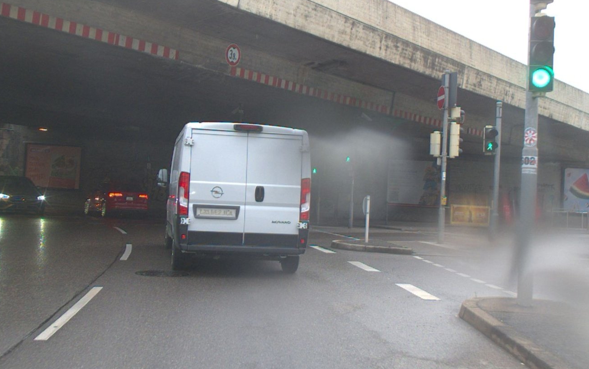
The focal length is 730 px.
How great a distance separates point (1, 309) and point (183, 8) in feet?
36.5

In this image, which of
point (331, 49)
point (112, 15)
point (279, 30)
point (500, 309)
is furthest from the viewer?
point (331, 49)

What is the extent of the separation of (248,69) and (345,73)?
4439mm

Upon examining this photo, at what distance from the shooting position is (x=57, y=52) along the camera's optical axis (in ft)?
62.7

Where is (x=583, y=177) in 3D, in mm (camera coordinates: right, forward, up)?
(17281, 43826, 420)

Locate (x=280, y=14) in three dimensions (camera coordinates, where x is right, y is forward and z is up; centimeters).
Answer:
(-35, 1816, 404)

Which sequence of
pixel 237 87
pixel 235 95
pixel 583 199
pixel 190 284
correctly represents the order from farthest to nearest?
pixel 583 199
pixel 235 95
pixel 237 87
pixel 190 284

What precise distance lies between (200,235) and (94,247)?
186 inches

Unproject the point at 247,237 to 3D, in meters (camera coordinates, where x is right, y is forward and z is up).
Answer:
(-0.69, 10.51, -0.73)

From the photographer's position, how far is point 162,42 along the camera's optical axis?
730 inches

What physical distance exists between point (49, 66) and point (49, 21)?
5.63m

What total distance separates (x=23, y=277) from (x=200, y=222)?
2500 mm

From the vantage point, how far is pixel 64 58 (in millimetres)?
19881

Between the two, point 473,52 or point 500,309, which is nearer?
point 500,309

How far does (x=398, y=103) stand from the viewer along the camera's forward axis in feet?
89.7

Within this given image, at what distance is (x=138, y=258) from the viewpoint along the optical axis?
12.7 metres

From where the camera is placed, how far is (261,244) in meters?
10.6

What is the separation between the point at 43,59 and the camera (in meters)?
20.5

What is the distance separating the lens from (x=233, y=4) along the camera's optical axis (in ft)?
55.4

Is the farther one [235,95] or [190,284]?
[235,95]

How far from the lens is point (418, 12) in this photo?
23.3 metres

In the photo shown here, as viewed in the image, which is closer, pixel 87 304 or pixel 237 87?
pixel 87 304

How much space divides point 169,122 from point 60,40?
2136cm
